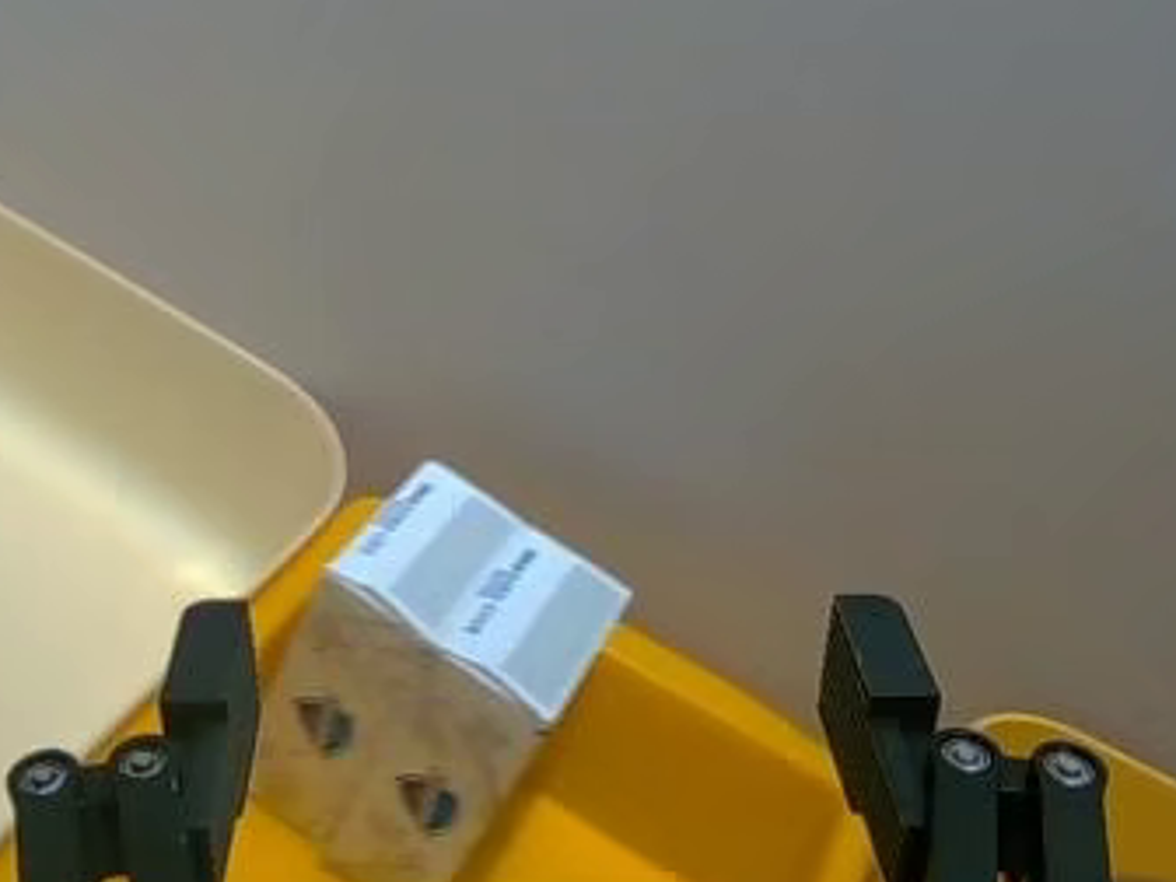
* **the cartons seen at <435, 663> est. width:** 0.071 m
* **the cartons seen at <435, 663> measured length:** 0.112 m
